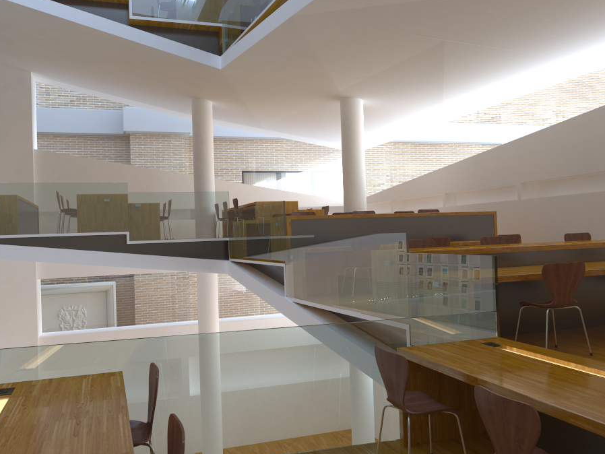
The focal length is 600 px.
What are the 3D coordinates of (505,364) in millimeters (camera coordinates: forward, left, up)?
(3155, -1080, -733)

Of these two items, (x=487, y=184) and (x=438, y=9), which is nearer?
(x=438, y=9)

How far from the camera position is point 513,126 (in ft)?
31.3

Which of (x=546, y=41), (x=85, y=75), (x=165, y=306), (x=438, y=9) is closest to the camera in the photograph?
(x=438, y=9)

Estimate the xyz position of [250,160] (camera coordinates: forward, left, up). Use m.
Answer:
(14.95, 1.30, 1.66)

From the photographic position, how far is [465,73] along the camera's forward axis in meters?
8.97

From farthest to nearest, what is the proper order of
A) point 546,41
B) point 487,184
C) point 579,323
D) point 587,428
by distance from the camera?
point 487,184 > point 546,41 > point 579,323 > point 587,428

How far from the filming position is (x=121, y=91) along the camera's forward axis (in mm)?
13295

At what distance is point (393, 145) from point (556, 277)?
9.57 m

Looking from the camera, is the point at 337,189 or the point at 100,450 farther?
the point at 337,189

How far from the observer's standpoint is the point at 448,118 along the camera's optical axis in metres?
11.3

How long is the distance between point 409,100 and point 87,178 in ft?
24.2

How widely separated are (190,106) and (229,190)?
224 cm

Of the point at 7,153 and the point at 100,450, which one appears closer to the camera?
the point at 100,450

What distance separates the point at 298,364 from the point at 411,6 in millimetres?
4591

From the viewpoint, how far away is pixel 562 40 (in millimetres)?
7406

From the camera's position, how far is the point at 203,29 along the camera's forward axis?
10.2 meters

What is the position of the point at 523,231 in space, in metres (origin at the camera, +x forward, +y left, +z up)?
(9.20, -3.43, -0.07)

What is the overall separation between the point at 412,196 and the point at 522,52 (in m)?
4.95

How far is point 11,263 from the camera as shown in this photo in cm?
1290

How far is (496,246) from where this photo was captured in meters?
5.64

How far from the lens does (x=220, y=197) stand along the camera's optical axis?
9.94 metres

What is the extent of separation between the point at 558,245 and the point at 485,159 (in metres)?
4.83
